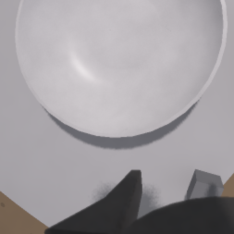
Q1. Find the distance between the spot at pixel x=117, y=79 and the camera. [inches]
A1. Looks like 9.5 inches.

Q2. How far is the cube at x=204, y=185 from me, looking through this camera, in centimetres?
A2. It's 22.0 centimetres away.

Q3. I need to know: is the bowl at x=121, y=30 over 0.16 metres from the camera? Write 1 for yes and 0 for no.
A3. 1

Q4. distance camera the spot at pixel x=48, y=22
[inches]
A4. I'd say 9.0 inches.

